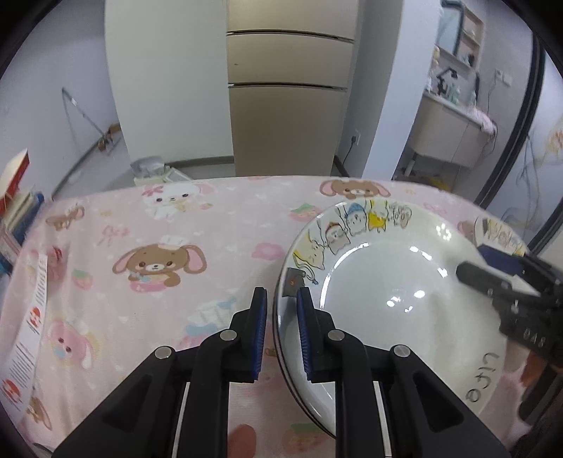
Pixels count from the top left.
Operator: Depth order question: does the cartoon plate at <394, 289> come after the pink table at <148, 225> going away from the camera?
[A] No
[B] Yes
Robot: [A] No
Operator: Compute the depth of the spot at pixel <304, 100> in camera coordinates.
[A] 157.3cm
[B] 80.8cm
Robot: [B] 80.8cm
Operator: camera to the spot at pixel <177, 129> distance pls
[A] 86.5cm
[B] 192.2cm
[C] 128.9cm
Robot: [C] 128.9cm
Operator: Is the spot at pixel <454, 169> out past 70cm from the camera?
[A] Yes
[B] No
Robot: [A] Yes
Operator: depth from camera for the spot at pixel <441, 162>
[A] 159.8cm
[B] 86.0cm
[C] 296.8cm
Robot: [A] 159.8cm
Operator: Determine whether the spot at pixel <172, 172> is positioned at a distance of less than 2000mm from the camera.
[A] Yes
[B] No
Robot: [A] Yes
